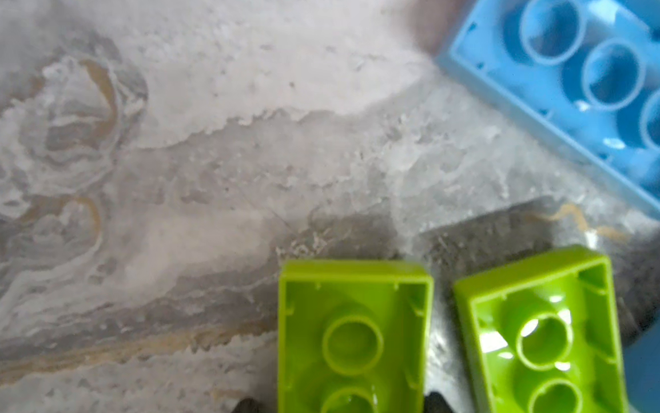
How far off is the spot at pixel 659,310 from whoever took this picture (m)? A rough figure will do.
0.10 metres
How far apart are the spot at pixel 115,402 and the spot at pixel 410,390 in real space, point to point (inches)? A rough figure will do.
3 inches
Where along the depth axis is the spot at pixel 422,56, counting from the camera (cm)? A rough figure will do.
8 centimetres
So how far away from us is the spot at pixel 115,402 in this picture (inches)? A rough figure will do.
4 inches
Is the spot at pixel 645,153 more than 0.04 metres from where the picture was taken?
yep
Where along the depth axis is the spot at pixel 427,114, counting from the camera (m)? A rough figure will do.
0.09 metres
